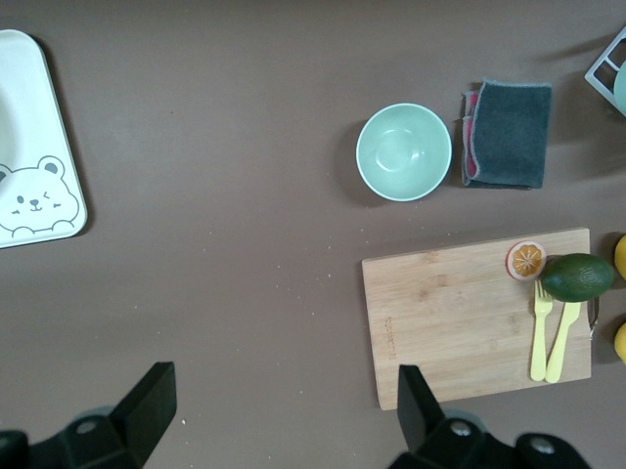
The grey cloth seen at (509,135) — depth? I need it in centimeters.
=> Approx. 50.5 cm
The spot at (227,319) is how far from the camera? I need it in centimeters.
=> Approx. 55.7 cm
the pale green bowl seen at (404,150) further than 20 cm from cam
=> Yes
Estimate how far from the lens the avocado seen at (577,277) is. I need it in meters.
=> Approx. 0.487 m
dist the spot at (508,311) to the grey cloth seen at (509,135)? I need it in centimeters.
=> Approx. 25.2 cm
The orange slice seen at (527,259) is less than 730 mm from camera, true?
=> Yes
